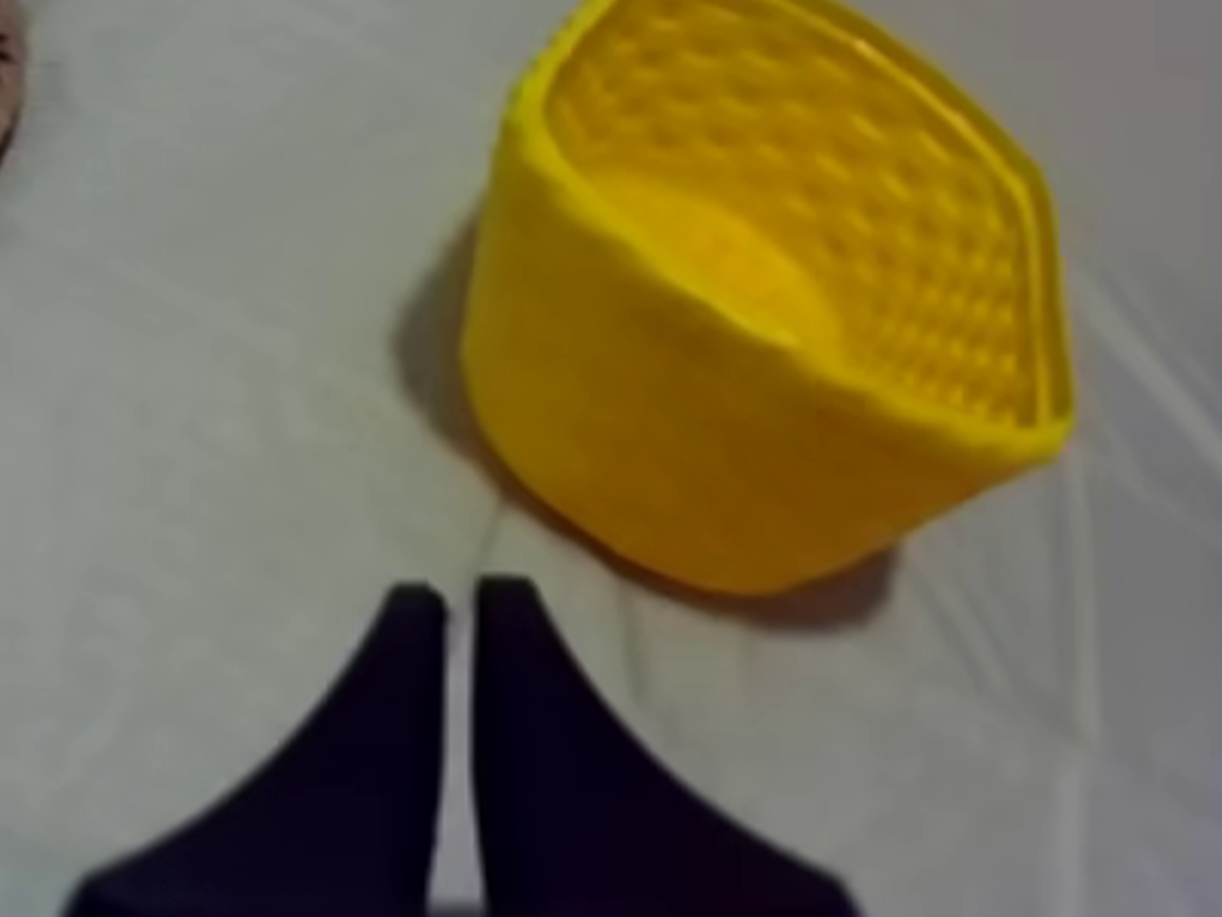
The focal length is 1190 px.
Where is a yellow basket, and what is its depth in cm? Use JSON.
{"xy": [768, 371], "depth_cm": 27.0}
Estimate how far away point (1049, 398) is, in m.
0.321
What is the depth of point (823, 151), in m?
0.460
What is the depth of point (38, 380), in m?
0.310
